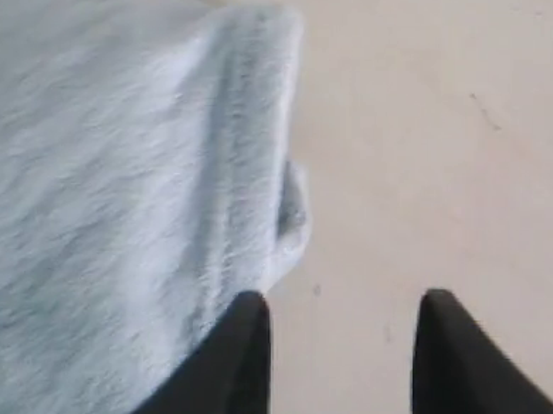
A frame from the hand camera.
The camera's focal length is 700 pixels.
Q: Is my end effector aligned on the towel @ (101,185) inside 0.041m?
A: no
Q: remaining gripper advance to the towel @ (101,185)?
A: 0.113m
